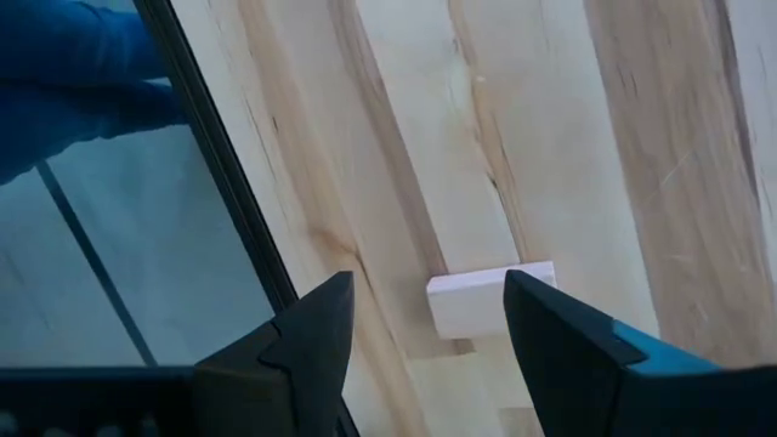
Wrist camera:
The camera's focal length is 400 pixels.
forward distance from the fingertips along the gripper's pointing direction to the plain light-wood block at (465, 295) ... 2.8 in.
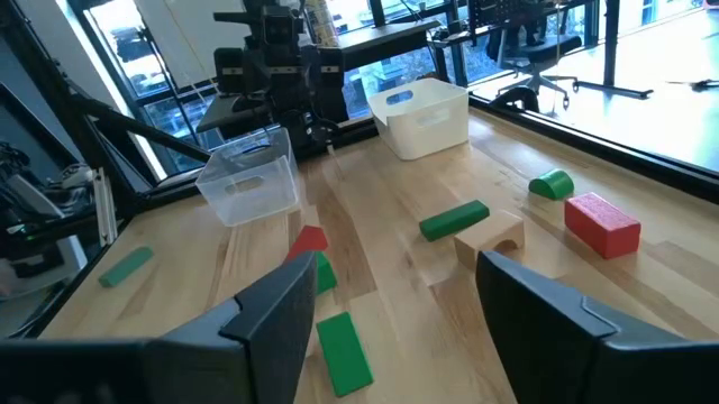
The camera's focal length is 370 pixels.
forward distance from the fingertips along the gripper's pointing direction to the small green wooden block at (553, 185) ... 11.5 in.
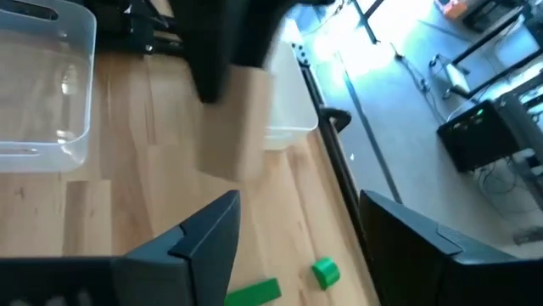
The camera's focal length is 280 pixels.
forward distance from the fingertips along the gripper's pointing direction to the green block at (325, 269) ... 8.6 in.
